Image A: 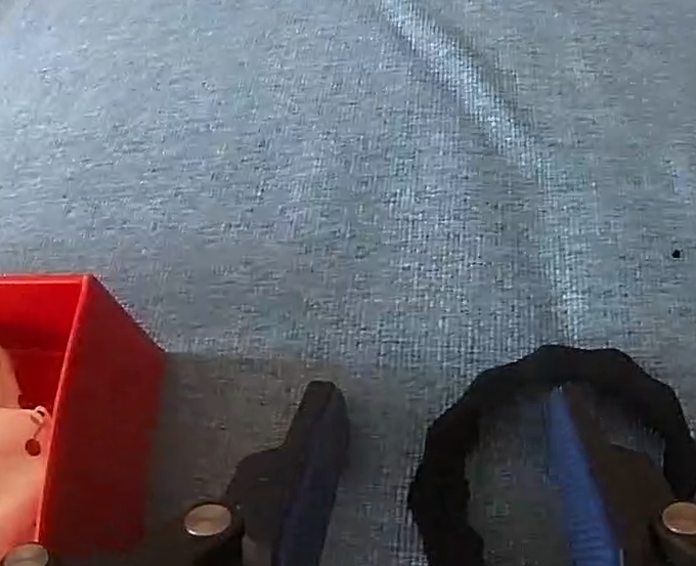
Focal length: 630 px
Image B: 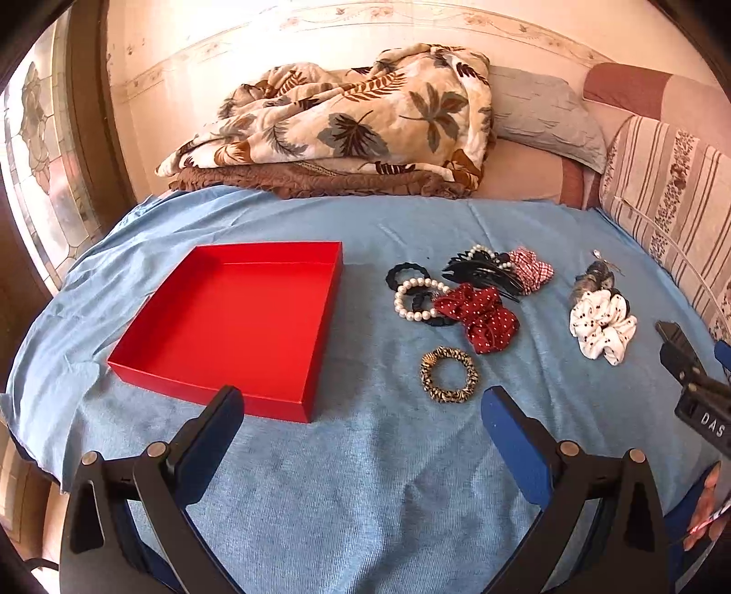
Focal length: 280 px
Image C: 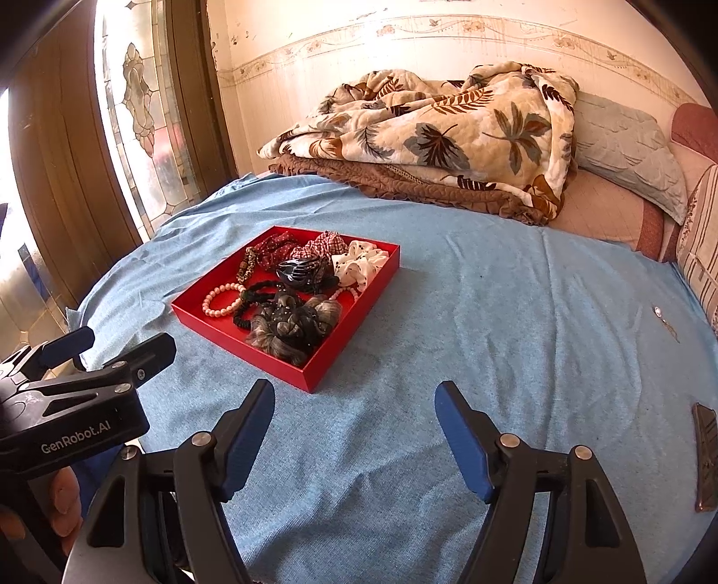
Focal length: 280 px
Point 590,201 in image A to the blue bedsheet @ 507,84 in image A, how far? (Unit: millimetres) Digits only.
43
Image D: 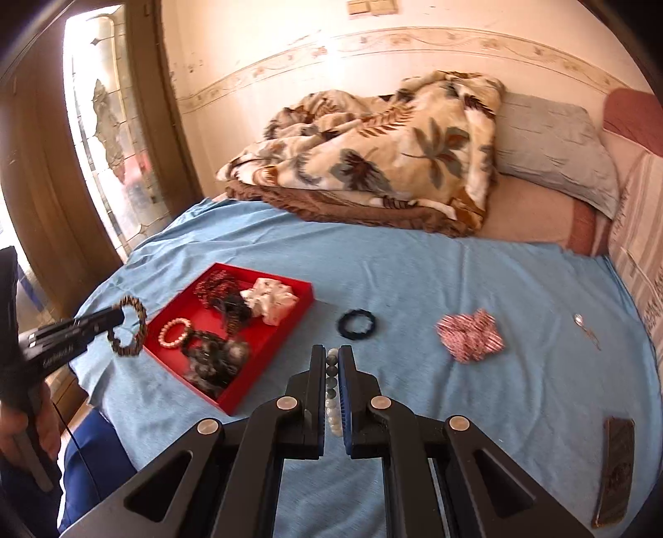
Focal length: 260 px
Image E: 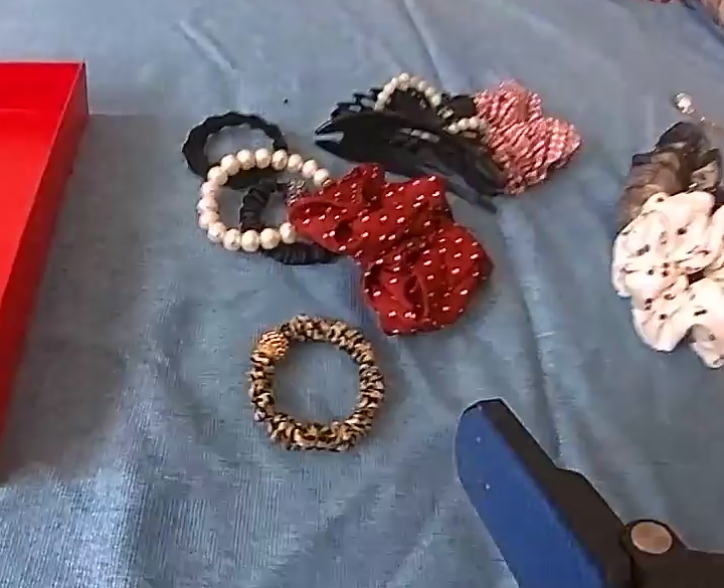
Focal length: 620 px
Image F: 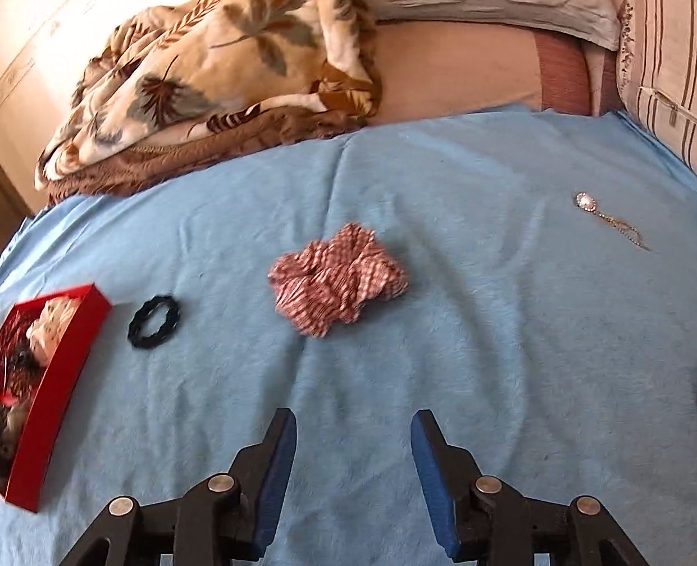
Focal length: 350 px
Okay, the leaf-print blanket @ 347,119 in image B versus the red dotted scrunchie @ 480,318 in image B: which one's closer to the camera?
red dotted scrunchie
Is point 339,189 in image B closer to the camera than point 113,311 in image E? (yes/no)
No
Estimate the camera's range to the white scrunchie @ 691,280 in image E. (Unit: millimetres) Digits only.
293
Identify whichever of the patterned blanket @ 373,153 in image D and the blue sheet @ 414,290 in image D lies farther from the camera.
patterned blanket
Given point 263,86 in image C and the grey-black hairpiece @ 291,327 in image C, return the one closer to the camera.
grey-black hairpiece @ 291,327 in image C
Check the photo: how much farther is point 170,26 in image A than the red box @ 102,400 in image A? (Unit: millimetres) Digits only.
88
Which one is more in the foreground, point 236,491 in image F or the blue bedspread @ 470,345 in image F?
point 236,491 in image F
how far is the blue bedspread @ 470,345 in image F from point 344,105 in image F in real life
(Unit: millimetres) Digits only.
385
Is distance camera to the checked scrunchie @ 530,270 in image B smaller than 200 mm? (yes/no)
No
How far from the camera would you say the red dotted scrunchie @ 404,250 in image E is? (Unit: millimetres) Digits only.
264
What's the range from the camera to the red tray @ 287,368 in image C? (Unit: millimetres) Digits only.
235
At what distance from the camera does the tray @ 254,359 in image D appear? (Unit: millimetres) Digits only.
303
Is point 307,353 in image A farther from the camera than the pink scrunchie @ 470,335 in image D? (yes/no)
No
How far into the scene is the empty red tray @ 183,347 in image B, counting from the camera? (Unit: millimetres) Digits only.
267
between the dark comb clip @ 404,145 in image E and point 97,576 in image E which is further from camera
dark comb clip @ 404,145 in image E
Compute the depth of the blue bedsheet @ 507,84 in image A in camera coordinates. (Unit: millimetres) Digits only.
162
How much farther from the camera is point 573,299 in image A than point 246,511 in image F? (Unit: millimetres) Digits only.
67
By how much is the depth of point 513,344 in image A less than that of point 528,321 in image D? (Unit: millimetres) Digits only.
175
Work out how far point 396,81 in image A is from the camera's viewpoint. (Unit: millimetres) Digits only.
170
